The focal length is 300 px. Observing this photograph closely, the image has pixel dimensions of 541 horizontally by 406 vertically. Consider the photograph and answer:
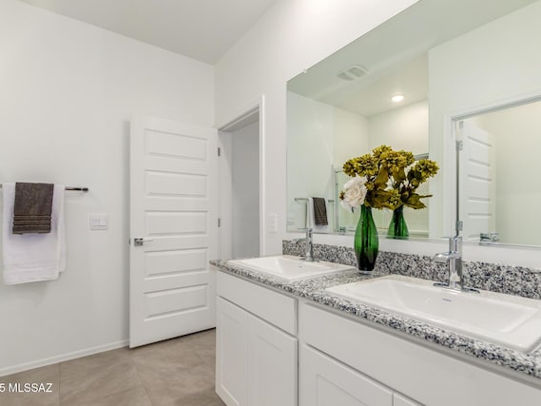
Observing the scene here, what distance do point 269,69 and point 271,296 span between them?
173cm

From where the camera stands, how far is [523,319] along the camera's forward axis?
2.49 feet

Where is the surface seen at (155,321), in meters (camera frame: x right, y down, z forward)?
(-0.99, 1.02, 2.60)

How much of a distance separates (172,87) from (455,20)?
243 centimetres

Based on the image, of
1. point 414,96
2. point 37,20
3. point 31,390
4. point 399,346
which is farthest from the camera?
point 37,20

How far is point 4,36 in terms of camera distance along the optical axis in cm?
219

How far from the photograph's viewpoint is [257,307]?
1338mm

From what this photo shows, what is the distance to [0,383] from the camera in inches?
79.9

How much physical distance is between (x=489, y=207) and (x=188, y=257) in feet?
7.76

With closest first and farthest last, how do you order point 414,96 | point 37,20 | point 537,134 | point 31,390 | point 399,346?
point 399,346 → point 537,134 → point 414,96 → point 31,390 → point 37,20

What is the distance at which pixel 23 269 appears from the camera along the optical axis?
2.13 metres

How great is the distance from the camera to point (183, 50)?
113 inches

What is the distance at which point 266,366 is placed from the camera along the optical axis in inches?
49.5

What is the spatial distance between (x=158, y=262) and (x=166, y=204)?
20.1 inches

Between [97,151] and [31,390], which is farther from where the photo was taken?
[97,151]

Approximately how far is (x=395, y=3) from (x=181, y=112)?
7.00 feet

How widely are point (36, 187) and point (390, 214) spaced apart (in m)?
2.37

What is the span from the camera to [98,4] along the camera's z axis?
2243mm

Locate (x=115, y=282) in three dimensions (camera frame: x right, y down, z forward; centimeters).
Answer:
(-132, 68, 258)

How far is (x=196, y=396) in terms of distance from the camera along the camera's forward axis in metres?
1.84

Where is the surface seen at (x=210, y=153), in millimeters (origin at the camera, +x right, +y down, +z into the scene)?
(-584, -483, 2952)

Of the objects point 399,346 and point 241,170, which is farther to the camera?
point 241,170
